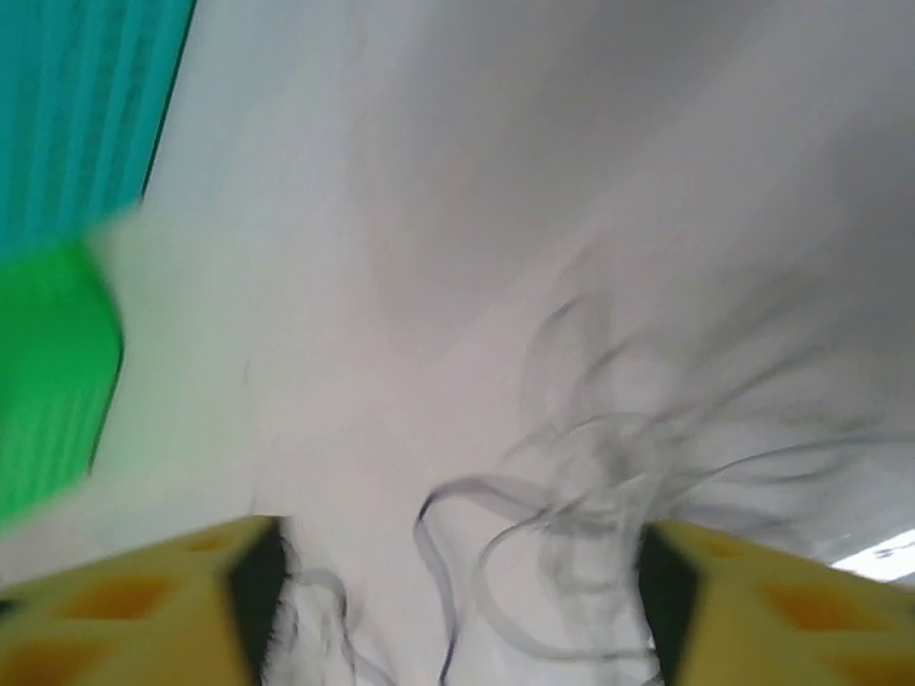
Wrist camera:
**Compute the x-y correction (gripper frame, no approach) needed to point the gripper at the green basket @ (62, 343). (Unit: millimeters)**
Go 211 mm to the left and 60 mm down.

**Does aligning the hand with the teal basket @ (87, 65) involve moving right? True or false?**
False.

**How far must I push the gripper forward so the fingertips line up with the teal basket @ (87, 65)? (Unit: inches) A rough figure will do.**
Looks like 6 in.

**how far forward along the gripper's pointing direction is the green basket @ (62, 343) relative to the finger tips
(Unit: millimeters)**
The green basket @ (62, 343) is 191 mm ahead.

